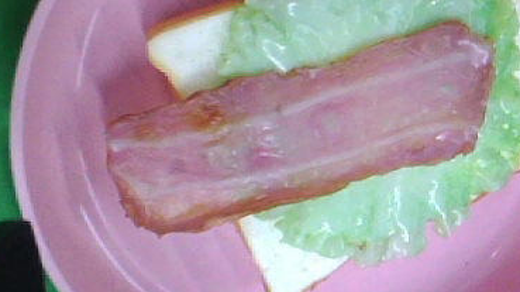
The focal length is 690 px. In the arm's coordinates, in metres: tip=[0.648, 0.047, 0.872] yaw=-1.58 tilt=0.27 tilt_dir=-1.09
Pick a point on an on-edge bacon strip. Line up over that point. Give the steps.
On-edge bacon strip: at (254, 144)
Spot straight below the gripper: (233, 105)
Offset right in the image ≈ 0.006 m
Offset up in the image ≈ -0.013 m
Image right, in the arm's axes = (cos(yaw), sin(yaw)) = (cos(-1.58), sin(-1.58)) = (-0.009, -1.000)
Image up, in the arm's axes = (-sin(yaw), cos(yaw)) = (1.000, -0.009)
Move = offset right × image right + offset up × image up = 0.006 × (-0.009, -1.000) + (-0.013) × (1.000, -0.009) = (-0.013, -0.006) m
Goal = tip + move = (0.648, 0.047) + (-0.013, -0.006) = (0.635, 0.041) m
Distance to move = √((-0.013)² + (-0.006)²) = 0.014 m
Lined up before moving (within 0.02 m)? 0.014 < 0.02, so yes
